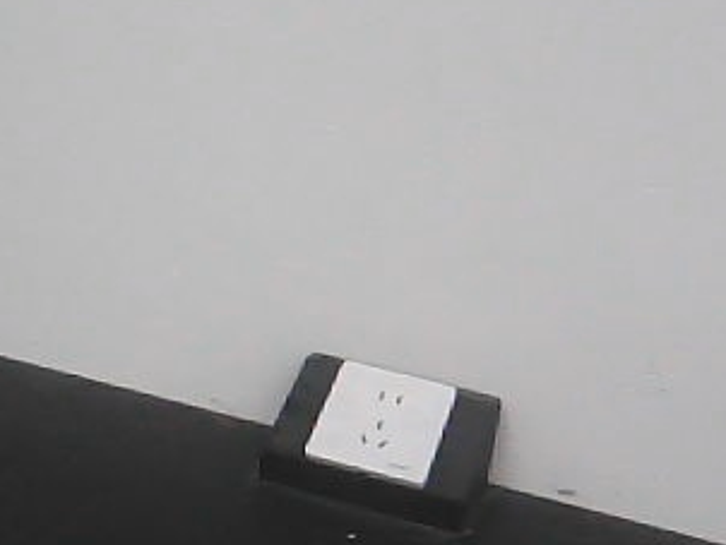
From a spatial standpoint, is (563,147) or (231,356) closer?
(563,147)

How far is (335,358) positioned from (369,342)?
2.8 centimetres

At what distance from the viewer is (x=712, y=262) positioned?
30.86 inches

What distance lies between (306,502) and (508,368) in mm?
174

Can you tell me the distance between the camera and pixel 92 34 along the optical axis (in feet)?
2.86

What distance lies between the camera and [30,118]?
0.90 metres

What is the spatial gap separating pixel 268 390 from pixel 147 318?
0.11 m

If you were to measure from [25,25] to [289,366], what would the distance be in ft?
1.03

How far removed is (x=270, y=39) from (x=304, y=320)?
202mm

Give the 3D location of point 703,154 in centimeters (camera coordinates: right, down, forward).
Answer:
(22.1, -7.6, 77.0)

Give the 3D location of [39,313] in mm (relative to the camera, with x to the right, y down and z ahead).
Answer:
(-253, 33, 942)

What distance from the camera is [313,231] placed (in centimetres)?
86.0

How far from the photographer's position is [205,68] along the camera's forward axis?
2.802 feet

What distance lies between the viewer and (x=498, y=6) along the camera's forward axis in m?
0.79

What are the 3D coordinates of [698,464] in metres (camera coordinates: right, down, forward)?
(0.235, 0.135, 0.818)

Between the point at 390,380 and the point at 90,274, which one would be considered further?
the point at 90,274

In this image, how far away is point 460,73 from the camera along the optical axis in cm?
80.3

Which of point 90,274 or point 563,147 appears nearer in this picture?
point 563,147

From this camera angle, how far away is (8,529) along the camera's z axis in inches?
27.75

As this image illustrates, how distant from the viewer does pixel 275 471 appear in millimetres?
810

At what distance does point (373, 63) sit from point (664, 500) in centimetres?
36.9
